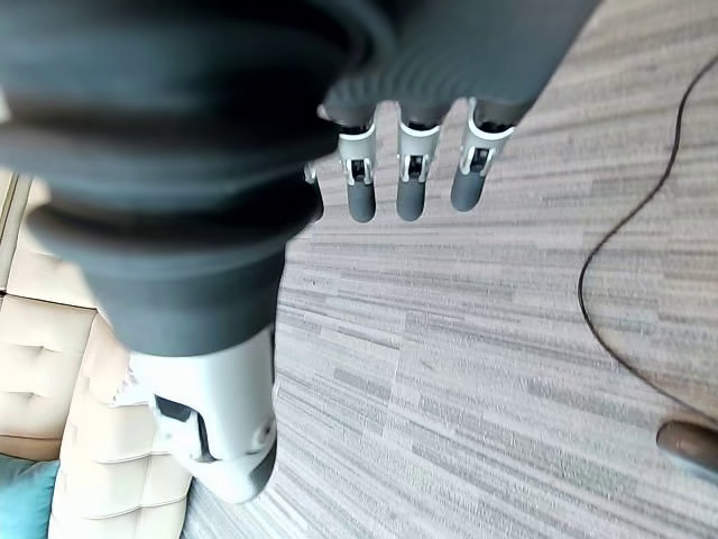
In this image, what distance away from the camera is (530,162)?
701 mm

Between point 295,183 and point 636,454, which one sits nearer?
point 295,183

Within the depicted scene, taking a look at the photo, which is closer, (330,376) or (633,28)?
(633,28)

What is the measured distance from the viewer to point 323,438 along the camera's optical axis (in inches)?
38.50

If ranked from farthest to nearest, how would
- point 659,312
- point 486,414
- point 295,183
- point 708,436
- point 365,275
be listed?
point 365,275 > point 486,414 > point 659,312 > point 708,436 > point 295,183

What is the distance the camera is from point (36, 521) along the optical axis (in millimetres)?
1381

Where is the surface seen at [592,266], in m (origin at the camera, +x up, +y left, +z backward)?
(0.036, -0.418, -0.596)

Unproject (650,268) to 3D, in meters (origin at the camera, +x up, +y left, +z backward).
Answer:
(0.030, -0.469, -0.543)

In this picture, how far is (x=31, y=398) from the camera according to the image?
4.996 feet

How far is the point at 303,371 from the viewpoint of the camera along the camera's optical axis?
3.566ft

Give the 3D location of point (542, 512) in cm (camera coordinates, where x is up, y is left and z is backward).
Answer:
(-36.9, -33.1, -59.0)

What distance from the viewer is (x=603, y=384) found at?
56.3 cm

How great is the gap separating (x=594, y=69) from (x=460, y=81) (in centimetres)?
78.8

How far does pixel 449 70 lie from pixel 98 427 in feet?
4.938

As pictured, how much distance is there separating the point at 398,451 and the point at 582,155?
695 mm

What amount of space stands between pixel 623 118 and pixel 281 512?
1223 mm

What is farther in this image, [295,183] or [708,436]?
[708,436]

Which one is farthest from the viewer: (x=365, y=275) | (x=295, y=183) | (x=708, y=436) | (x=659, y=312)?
(x=365, y=275)

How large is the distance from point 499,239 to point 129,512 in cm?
147.2

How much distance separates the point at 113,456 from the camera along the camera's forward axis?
3.940ft

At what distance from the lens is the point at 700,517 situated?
1.503 ft

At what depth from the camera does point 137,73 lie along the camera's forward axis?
0.129 feet

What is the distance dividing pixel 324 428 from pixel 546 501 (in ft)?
1.803
